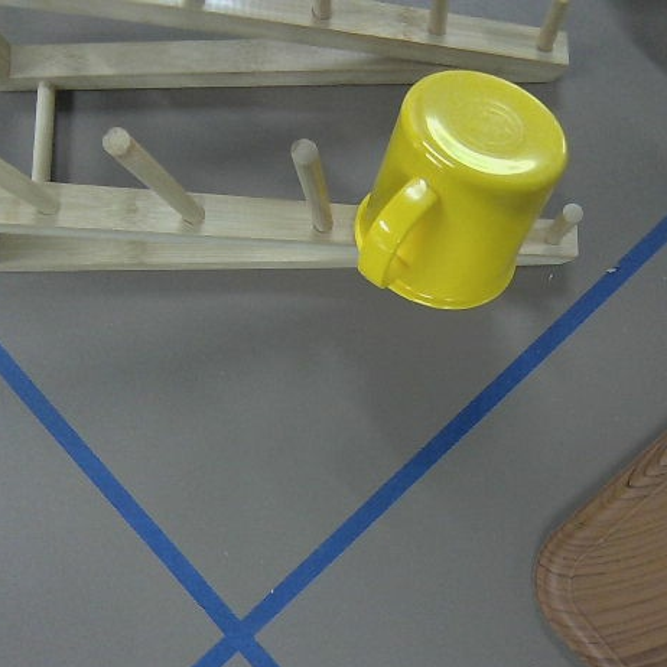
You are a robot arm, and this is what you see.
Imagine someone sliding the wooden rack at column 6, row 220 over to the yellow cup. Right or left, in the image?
right
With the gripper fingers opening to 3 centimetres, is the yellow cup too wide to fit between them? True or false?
True.
